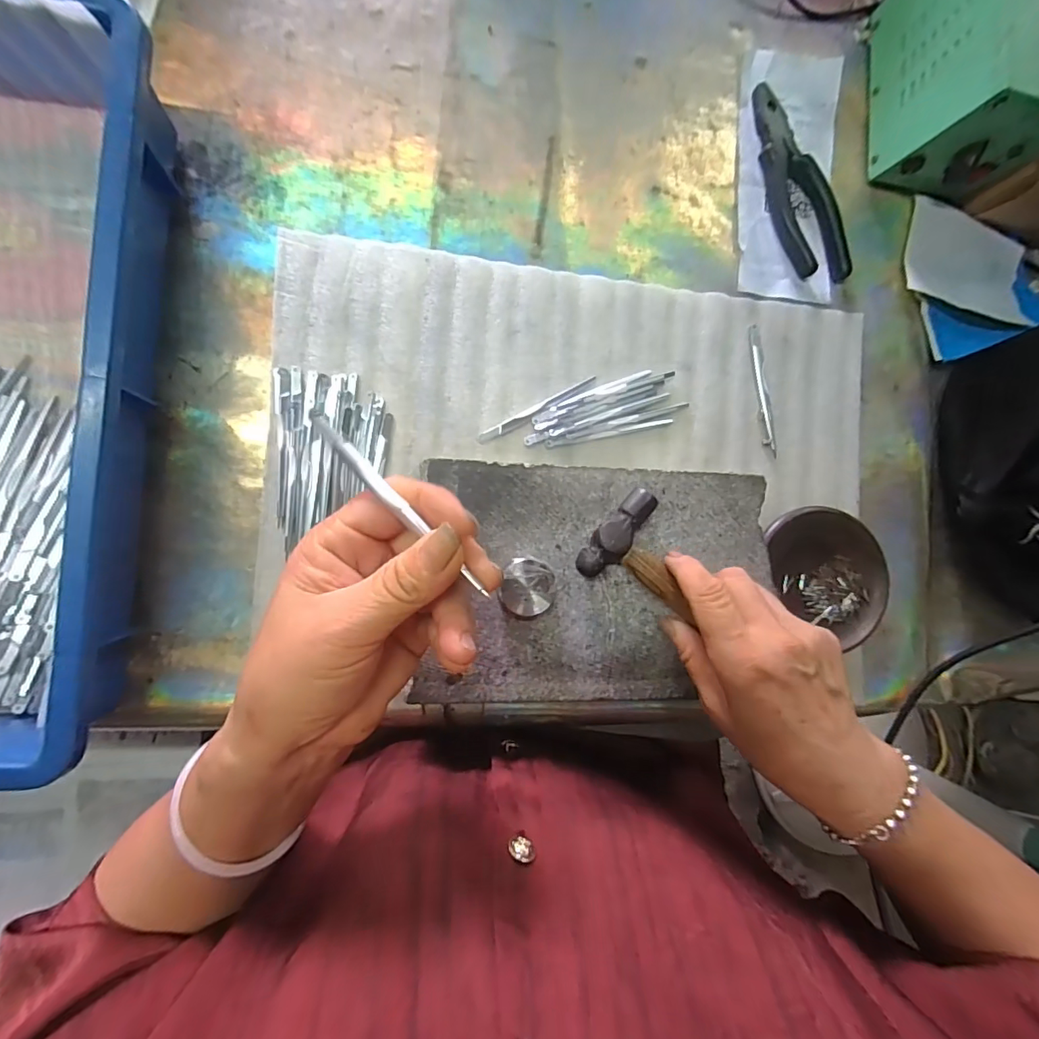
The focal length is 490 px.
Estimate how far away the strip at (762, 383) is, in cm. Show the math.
Edge pixels: (752, 325), (772, 455)
True span across the line of sight ~ 10.7 cm
Span in the image = sqrt((772 - 752)**2 + (455 - 325)**2) = 132 px
Depth = focal length * true span / span in the image = 490 * 10.7 / 132 = 39.7 cm
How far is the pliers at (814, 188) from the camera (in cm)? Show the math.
Edge pixels: (764, 81), (832, 283)
True span across the line of sight ~ 17.4 cm
Span in the image = sqrt((832 - 764)**2 + (283 - 81)**2) = 213 px
Depth = focal length * true span / span in the image = 490 * 17.4 / 213 = 40.0 cm
